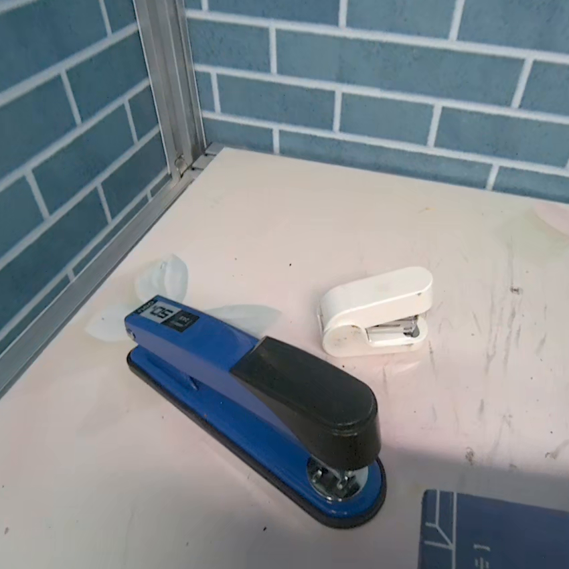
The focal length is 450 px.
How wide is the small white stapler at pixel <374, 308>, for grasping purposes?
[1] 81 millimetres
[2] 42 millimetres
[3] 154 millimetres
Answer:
2
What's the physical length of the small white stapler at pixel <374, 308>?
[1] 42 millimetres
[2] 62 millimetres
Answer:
2
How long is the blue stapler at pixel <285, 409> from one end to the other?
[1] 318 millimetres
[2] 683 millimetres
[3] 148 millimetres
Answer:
3
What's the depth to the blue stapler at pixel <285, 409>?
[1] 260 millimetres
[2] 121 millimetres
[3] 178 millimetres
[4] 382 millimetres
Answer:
3
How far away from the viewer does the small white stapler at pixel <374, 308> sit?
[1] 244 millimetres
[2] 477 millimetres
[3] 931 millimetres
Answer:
1
